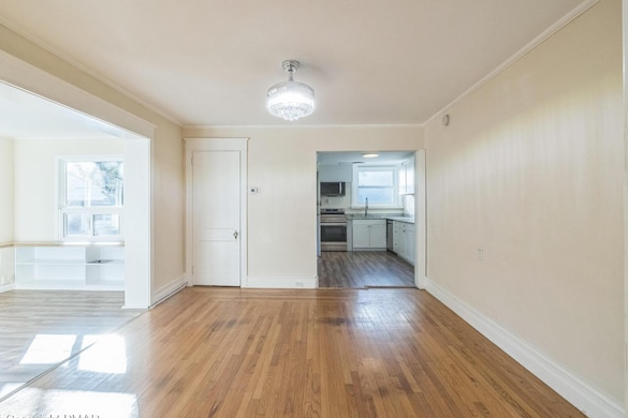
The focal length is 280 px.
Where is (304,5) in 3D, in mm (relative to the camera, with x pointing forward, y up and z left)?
(1644, 1190, 58)

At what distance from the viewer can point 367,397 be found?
69.5 inches

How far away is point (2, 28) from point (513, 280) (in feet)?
13.2

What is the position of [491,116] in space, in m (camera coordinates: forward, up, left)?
(2.57, 0.84, -1.59)

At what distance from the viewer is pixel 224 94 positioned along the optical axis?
289 centimetres

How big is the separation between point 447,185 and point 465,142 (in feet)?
1.97

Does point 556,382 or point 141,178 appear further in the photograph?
point 141,178

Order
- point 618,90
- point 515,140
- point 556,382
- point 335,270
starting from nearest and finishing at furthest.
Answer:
point 618,90, point 556,382, point 515,140, point 335,270

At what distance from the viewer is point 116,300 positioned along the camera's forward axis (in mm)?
3565

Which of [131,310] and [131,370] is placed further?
[131,310]

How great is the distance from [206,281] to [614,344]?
4125 millimetres

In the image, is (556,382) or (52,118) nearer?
(556,382)

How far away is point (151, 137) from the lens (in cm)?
330

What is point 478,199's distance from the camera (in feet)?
9.10

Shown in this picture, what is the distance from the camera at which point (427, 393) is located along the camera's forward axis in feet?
5.92

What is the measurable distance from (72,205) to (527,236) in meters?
5.89

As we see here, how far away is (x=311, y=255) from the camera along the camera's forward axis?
406 cm

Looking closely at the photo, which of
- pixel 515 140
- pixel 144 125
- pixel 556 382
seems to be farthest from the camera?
pixel 144 125

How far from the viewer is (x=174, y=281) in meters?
3.80

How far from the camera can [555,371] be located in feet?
6.15

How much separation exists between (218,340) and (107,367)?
2.68ft

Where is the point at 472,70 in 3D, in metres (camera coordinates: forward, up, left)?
(2.45, 1.20, -1.36)

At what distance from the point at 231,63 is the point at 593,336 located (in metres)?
3.05
